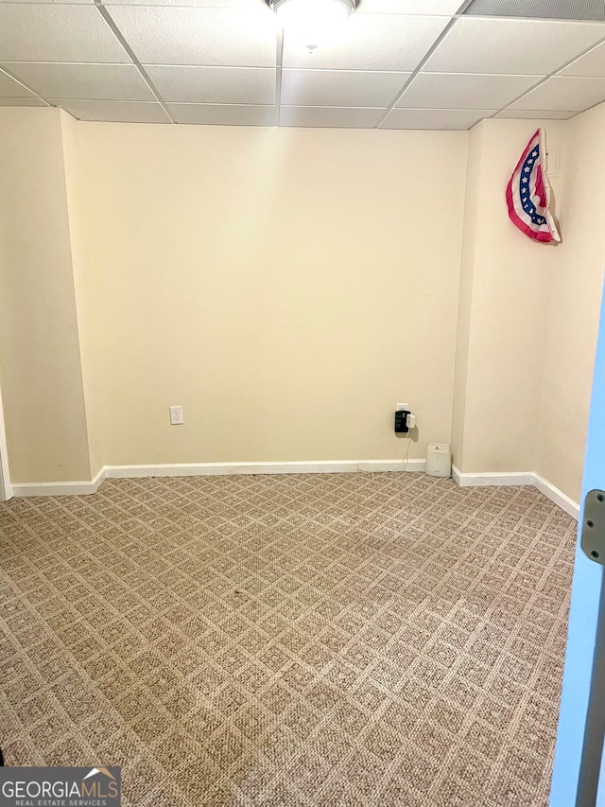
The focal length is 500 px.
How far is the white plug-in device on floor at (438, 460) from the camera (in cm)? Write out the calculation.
Edges: (438, 443), (438, 477)
Real size ≈ 23.6 cm
Size in the image = 477 − 443 = 34 px
Distance from the camera = focal length × real size ÷ size in the image = 500 × 23.6 ÷ 34 = 347.1 cm
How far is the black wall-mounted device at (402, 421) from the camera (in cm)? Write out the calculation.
Edges: (402, 408), (401, 435)
Real size ≈ 18.5 cm
Size in the image = √((402 − 401)² + (435 − 408)²) = 27 px
Distance from the camera = focal length × real size ÷ size in the image = 500 × 18.5 ÷ 27 = 342.6 cm
